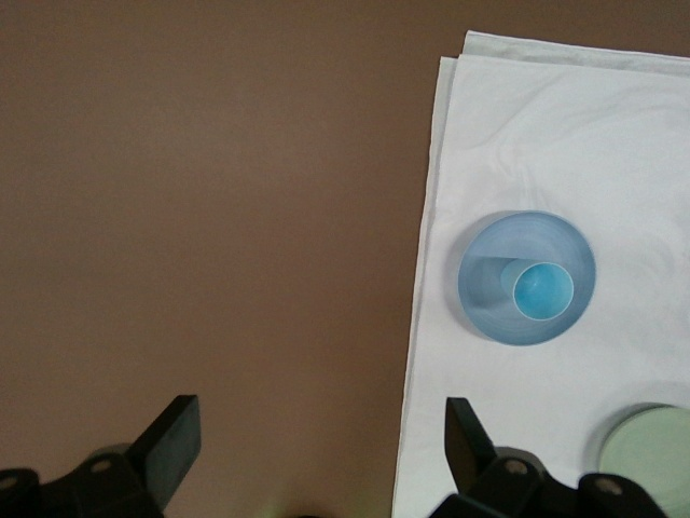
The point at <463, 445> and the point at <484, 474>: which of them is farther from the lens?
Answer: The point at <463, 445>.
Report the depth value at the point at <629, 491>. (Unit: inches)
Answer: 3.7 inches.
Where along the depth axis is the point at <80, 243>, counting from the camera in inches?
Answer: 24.4 inches.
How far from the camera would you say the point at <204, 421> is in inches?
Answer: 26.0 inches.
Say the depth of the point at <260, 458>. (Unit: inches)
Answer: 26.4 inches.
